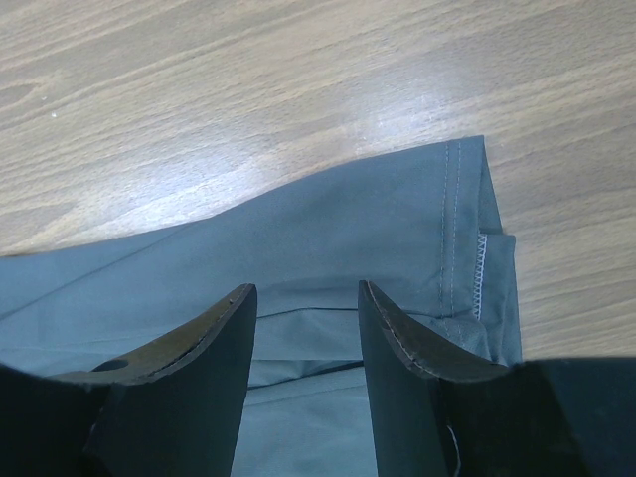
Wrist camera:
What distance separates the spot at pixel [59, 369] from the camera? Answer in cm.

26.2 centimetres

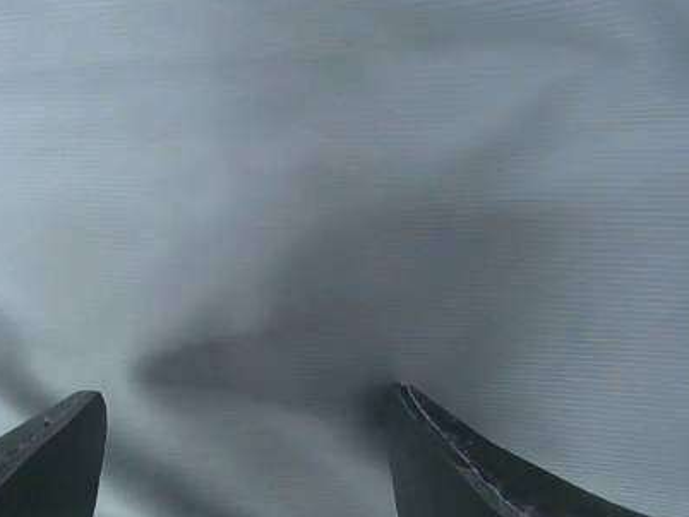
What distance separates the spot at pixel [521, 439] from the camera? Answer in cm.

15.4 centimetres

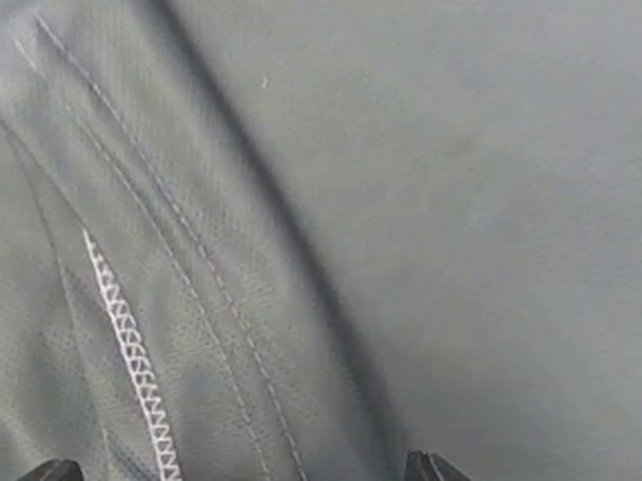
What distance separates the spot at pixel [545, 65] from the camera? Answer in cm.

16.3 centimetres

